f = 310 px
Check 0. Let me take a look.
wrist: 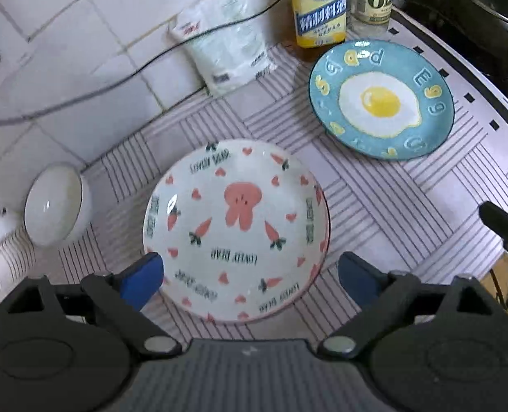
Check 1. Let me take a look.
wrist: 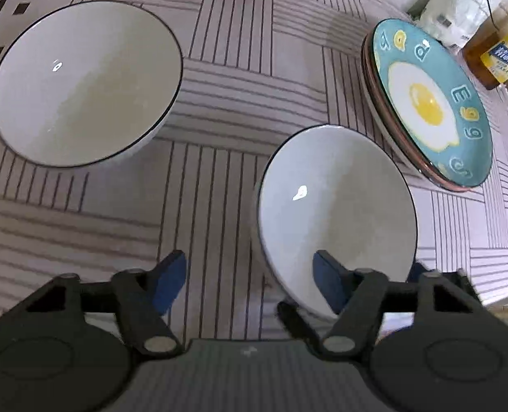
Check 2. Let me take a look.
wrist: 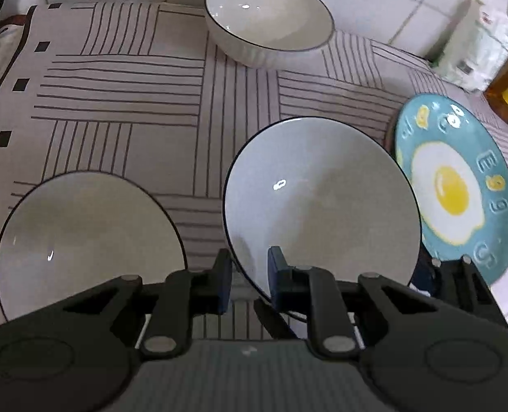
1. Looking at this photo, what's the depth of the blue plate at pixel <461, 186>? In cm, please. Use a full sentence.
The estimated depth of the blue plate at pixel <461, 186> from the camera is 27.0 cm.
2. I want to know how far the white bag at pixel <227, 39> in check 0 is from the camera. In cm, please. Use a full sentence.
Relative to the camera, the white bag at pixel <227, 39> in check 0 sits at a depth of 33.1 cm.
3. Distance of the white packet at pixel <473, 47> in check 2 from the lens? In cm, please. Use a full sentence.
The white packet at pixel <473, 47> in check 2 has a depth from the camera of 28.4 cm.
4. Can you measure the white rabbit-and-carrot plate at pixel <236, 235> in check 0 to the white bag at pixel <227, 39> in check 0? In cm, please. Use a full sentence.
Measured point to point, the white rabbit-and-carrot plate at pixel <236, 235> in check 0 and the white bag at pixel <227, 39> in check 0 are 23.4 cm apart.
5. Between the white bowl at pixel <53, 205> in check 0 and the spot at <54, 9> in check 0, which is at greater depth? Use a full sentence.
Seen from the camera, of the white bowl at pixel <53, 205> in check 0 and the spot at <54, 9> in check 0 the further one is the white bowl at pixel <53, 205> in check 0.
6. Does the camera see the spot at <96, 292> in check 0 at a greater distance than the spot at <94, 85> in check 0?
No.
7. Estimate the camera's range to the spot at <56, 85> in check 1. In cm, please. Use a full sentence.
The spot at <56, 85> in check 1 has a depth from the camera of 16.9 cm.
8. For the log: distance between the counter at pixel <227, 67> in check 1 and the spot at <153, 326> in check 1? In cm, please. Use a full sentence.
A string stretched from the counter at pixel <227, 67> in check 1 to the spot at <153, 326> in check 1 would measure 22.2 cm.
